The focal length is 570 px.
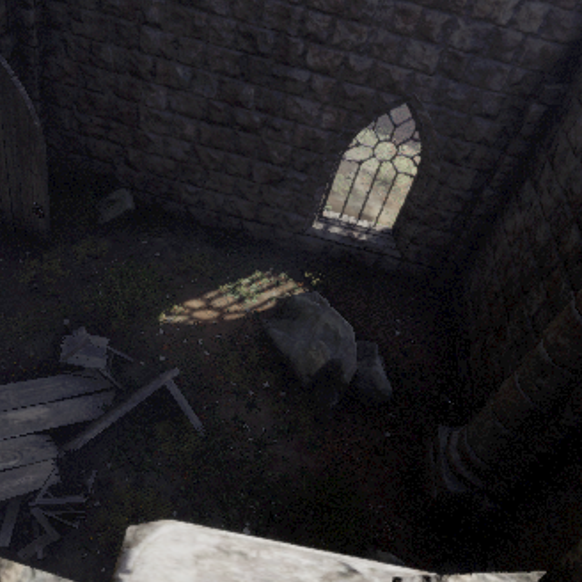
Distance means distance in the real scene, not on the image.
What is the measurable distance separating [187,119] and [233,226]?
242 centimetres

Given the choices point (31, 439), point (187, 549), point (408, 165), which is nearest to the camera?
point (187, 549)

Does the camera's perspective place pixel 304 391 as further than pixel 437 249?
No

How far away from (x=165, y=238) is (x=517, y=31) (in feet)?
23.3

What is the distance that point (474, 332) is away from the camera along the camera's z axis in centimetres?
1013

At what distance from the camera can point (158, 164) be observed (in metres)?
10.7

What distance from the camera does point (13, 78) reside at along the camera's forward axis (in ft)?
25.9

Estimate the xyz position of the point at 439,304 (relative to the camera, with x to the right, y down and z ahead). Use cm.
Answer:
(305, 23, 1191)

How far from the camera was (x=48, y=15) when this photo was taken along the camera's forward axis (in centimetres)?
893

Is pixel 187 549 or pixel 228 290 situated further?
pixel 228 290

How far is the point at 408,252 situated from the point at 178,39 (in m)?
5.96

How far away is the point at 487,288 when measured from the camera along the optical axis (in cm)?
1003

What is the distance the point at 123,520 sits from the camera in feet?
23.7

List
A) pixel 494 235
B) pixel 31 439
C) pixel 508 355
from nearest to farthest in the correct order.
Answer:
pixel 31 439, pixel 508 355, pixel 494 235

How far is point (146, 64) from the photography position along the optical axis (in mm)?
9363

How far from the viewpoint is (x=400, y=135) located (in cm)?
1655

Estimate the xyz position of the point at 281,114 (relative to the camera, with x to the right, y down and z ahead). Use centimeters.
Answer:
(-18, -311, 971)

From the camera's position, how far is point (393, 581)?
155cm

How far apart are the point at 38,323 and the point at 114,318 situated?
123cm

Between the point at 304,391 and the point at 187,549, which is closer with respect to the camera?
the point at 187,549

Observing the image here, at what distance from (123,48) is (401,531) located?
8.68 m

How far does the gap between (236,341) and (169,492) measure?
2774 mm

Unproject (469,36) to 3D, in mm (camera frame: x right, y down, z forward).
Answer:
(2737, -3946, 8573)
